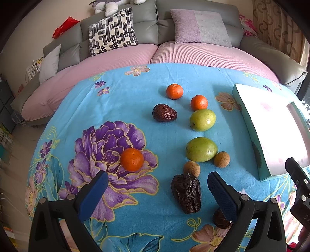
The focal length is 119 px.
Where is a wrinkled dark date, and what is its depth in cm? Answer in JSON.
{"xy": [186, 192], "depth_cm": 12.8}
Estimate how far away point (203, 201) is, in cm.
13.6
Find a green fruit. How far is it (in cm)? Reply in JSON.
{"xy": [201, 148], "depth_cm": 15.4}
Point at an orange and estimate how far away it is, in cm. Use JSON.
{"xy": [132, 159], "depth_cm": 16.1}
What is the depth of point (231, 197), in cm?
6.3
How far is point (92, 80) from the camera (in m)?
0.37
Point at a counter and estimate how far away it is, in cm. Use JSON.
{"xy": [124, 96], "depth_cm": 28.3}
